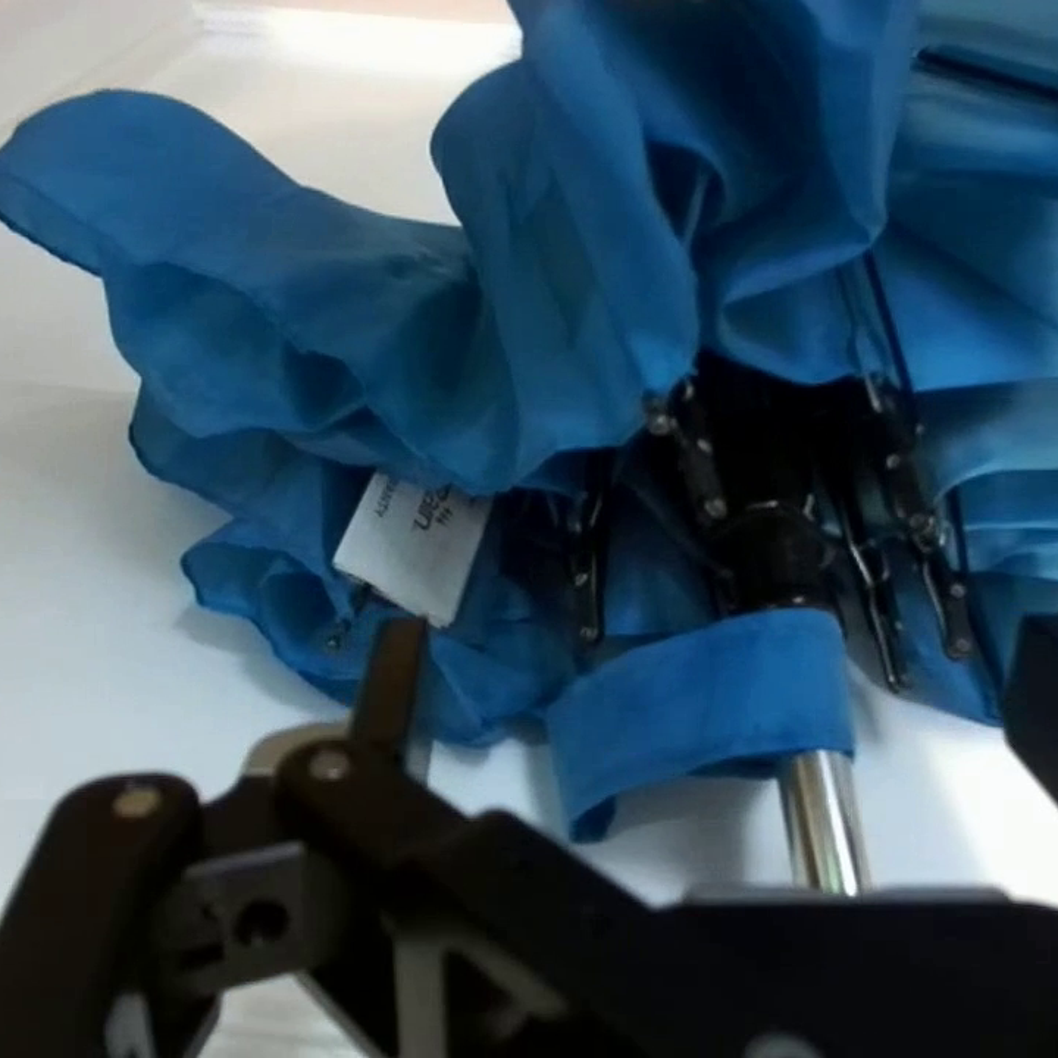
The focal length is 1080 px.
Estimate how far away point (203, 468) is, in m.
0.26
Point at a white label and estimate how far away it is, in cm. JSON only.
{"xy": [415, 531], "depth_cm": 23.3}
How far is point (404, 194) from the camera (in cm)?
55.3
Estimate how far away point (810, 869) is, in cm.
17.8
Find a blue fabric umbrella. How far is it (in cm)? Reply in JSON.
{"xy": [826, 188], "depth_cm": 18.3}
